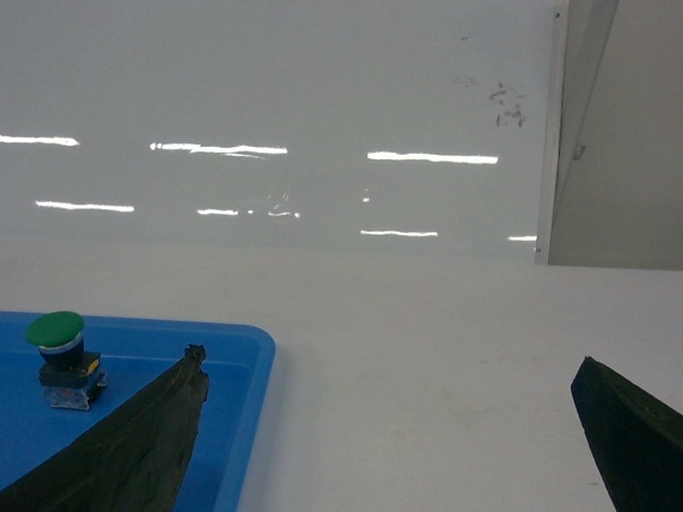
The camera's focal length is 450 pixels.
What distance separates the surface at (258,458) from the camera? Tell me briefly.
Depth: 34.0 cm.
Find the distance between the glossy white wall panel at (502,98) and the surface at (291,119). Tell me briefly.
About 28.7 cm, straight-line.
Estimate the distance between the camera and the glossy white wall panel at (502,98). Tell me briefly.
Roughly 61.5 cm.
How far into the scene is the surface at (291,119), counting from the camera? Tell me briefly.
61.5 cm or so.
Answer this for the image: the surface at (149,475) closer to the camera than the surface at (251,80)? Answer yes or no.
Yes
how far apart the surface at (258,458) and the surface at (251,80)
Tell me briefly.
My estimate is 47.3 cm.
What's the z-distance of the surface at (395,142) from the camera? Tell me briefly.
Depth: 61.9 cm.
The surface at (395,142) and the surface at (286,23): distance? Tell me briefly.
Best guess: 21.0 cm.
